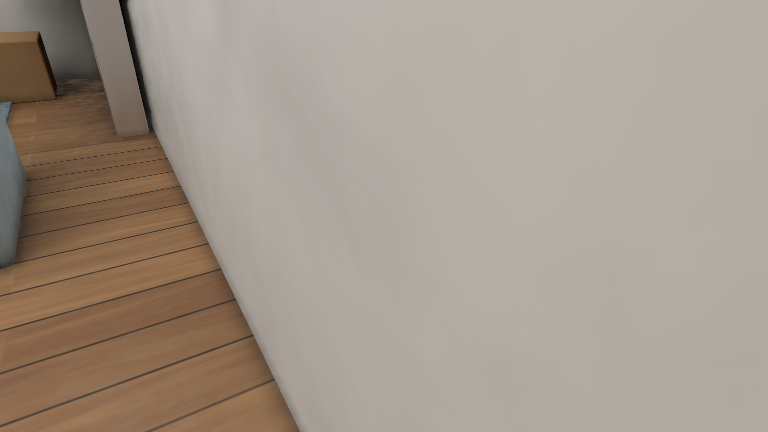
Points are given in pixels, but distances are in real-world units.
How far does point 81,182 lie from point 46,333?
0.633 metres

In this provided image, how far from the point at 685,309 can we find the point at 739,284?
17 millimetres

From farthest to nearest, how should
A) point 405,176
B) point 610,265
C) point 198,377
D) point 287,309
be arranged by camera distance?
point 198,377 → point 287,309 → point 405,176 → point 610,265

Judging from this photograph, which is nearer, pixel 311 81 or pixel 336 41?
pixel 336 41

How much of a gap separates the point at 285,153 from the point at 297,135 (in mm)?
43

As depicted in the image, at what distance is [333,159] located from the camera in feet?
1.051

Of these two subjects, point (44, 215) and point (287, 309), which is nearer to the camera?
point (287, 309)

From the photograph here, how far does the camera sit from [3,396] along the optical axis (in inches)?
26.65

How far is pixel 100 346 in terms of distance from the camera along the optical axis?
0.768m

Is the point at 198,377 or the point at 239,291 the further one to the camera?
the point at 239,291

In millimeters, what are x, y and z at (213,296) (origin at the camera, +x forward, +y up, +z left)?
(888, -158, 335)

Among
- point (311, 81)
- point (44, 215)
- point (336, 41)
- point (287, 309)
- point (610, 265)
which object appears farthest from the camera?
point (44, 215)

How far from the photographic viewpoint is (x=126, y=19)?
1.561 meters

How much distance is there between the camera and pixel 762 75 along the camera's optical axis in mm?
102

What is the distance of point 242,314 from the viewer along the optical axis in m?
0.848

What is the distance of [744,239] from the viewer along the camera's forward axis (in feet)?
0.371

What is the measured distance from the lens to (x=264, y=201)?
1.691 ft

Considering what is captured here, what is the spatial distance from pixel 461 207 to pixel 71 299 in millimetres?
927

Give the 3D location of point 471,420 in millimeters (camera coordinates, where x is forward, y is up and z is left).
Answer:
(244, -110, -47)

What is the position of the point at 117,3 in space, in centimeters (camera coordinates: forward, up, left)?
(139.8, 65.8, 82.5)

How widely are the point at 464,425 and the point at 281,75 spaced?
0.291 m

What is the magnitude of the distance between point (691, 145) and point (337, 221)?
0.826 feet

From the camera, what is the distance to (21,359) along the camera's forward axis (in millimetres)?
737
